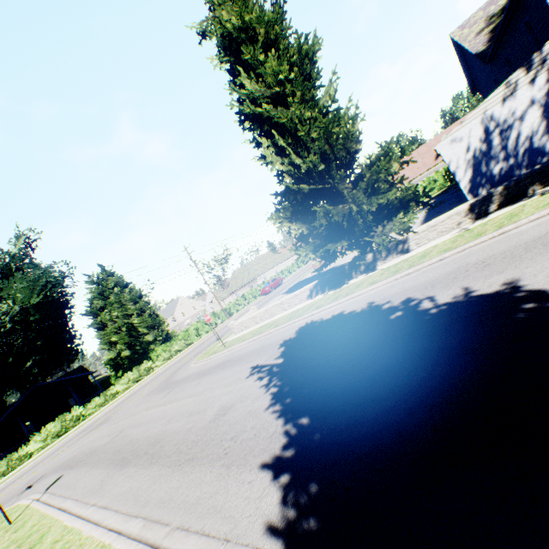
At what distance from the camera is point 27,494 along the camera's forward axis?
1112cm

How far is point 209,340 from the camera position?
87.0 feet

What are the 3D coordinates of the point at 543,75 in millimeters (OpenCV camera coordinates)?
(10455, -7754, 10672)

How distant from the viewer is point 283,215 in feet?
43.9

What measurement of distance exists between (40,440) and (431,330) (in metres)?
29.3

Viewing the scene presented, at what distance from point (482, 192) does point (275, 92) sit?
34.4ft

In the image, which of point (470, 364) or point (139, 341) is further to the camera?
point (139, 341)

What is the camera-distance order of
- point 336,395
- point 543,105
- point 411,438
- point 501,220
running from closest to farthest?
point 411,438 < point 336,395 < point 501,220 < point 543,105

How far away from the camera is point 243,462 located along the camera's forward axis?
4.63 metres

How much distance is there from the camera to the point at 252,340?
1420cm

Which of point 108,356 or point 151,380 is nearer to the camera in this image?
point 151,380

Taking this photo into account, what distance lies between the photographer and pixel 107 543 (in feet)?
14.8

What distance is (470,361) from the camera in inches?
148

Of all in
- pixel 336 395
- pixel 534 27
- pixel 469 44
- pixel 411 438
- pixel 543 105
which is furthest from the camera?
pixel 469 44

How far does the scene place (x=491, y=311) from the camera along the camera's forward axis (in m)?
4.55

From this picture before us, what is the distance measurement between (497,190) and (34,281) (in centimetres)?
3085

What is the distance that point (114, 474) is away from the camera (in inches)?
300

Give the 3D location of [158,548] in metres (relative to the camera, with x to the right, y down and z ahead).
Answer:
(-1.65, 3.89, 3.90)

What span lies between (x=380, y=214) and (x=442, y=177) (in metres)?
29.3

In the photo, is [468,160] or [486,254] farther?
[468,160]

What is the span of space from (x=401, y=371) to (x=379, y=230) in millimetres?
8502

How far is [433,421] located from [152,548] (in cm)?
413

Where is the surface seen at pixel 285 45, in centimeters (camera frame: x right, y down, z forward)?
(49, -1042, 1252)
